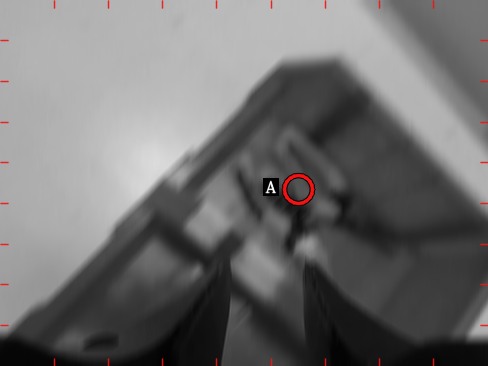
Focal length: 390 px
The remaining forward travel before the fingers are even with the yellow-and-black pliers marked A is 6.8 in.
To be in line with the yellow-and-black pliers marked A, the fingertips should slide 0.7 in to the right.
